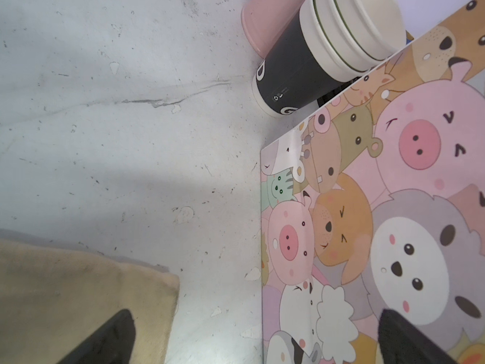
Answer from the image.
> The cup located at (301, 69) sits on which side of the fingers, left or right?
right
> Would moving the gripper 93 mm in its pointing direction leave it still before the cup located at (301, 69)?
yep
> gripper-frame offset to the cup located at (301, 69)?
38 mm right; 75 mm up; 189 mm forward
